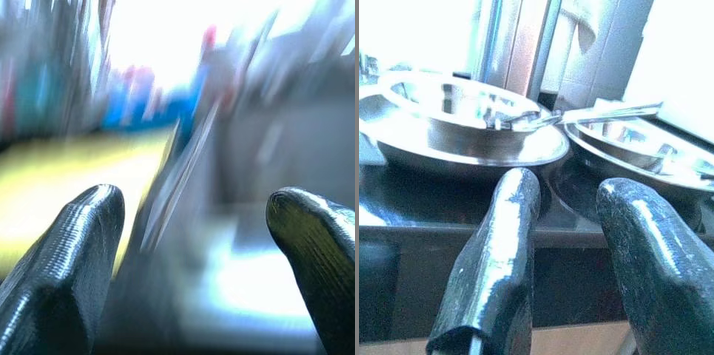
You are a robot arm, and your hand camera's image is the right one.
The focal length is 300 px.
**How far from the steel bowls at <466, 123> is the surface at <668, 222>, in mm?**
161 millimeters.

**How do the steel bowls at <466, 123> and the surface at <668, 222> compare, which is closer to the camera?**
The surface at <668, 222>.

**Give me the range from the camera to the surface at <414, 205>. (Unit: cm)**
18.4 centimeters.

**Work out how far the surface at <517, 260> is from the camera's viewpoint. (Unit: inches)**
2.3 inches.

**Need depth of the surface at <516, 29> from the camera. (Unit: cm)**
41.8 centimeters.

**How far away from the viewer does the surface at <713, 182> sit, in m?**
0.301 meters.

